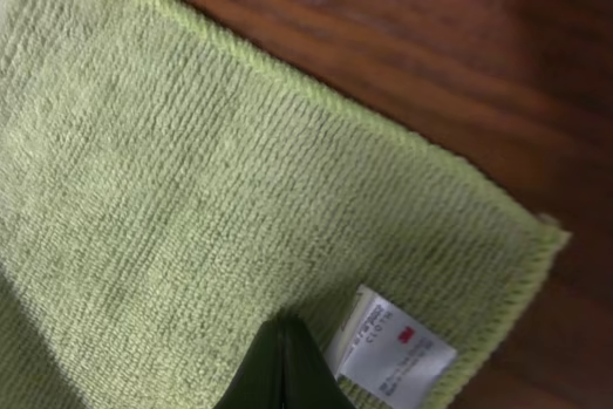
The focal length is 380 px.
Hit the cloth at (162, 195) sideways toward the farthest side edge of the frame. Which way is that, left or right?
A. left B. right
B.
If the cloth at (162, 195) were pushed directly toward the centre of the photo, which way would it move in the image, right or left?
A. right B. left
A.
